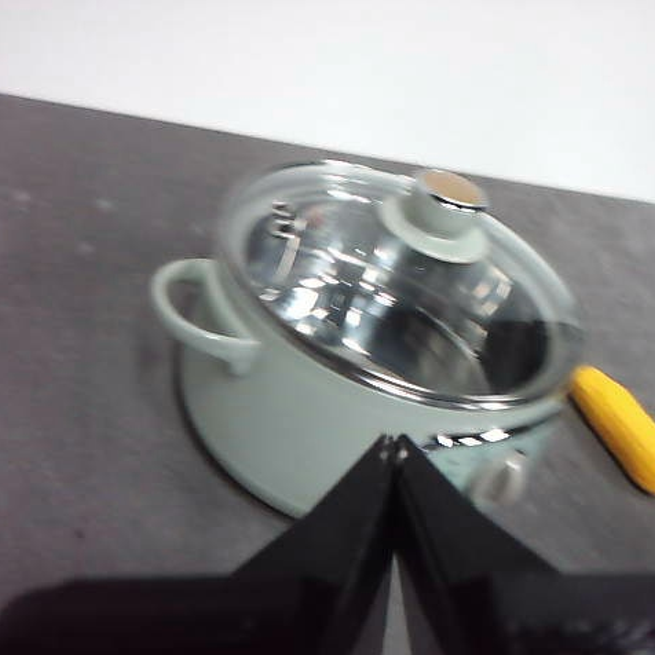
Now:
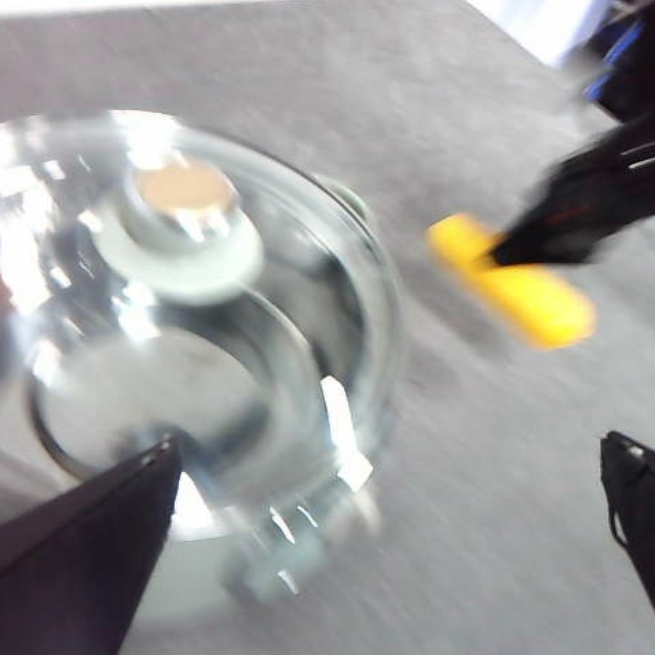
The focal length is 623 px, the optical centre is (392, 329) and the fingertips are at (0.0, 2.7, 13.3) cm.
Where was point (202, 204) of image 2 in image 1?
[460, 200]
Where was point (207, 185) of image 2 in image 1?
[465, 193]
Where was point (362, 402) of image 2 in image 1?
[530, 393]
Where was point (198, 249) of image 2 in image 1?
[446, 227]
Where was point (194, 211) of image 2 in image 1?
[453, 199]
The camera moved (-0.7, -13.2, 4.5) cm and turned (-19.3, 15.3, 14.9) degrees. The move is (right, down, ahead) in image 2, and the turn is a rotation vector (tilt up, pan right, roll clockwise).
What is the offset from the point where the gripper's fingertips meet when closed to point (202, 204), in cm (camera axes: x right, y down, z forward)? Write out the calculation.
In image 1: (460, 200)
Lens distortion: small
Without the rotation = (460, 200) rotated by (19.3, -15.3, -14.9) degrees = (218, -41)
Disparity in y = -41 - 204 = -245 px
Pixels from centre = -41 - 329 = -370 px
Depth = (focal length * move down - pixels from centre * move ahead) / disparity = (623 * (-13.2) - (-370) * 4.5) / (-245) = (-8223.6 - (-1665)) / (-245) = -6558.6 / (-245) = 26.8 cm
Right of the camera = (x - centre x) * depth / focal length = (202 - 392) * 26.8 / 623 = -8.2 cm
Down from the camera = (y - centre y) * depth / focal length = (204 - 329) * 26.8 / 623 = -5.4 cm
Offset = (right, down, depth) - fingertips = (-8.2, -5.4, 26.8) - (0.0, 2.7, 13.3) = (-8.2, -8.1, 13.5) cm
Between the fingers? no
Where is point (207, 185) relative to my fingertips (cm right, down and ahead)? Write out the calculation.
In image 1: (465, 193)
Lens distortion: small
Without the rotation = (465, 193) rotated by (19.3, -15.3, -14.9) degrees = (222, -51)
Disparity in y = -51 - 185 = -236 px
Pixels from centre = -51 - 329 = -380 px
Depth = (focal length * move down - pixels from centre * move ahead) / disparity = (623 * (-13.2) - (-380) * 4.5) / (-236) = (-8223.6 - (-1710)) / (-236) = -6513.6 / (-236) = 27.6 cm
Right of the camera = (x - centre x) * depth / focal length = (207 - 392) * 27.6 / 623 = -8.2 cm
Down from the camera = (y - centre y) * depth / focal length = (185 - 329) * 27.6 / 623 = -6.4 cm
Offset = (right, down, depth) - fingertips = (-8.2, -6.4, 27.6) - (0.0, 2.7, 13.3) = (-8.2, -9.1, 14.3) cm
Between the fingers? no
